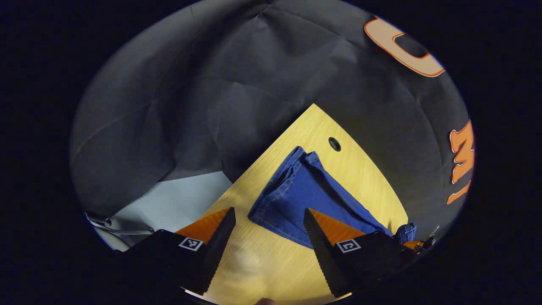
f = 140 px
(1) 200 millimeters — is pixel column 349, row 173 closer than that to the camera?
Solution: No.
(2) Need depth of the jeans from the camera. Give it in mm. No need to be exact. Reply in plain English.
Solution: The jeans appears at a camera distance of 256 millimeters.
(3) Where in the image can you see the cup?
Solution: I can't see the cup here.
